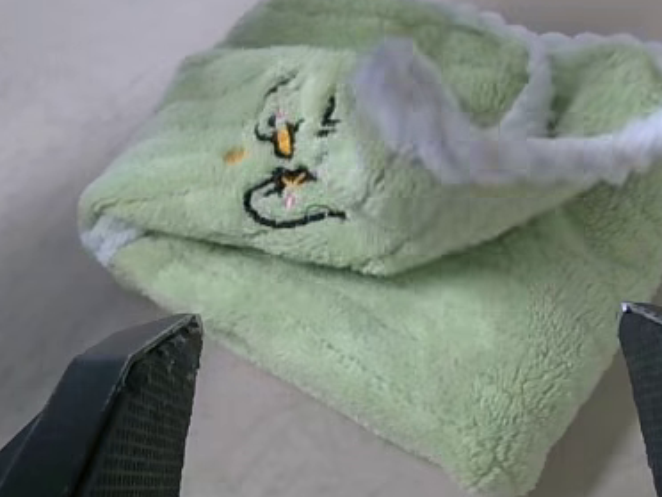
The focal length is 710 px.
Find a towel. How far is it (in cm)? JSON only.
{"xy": [410, 198], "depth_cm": 14.1}
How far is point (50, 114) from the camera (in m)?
0.282
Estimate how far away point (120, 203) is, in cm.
19.0
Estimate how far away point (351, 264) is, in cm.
16.1
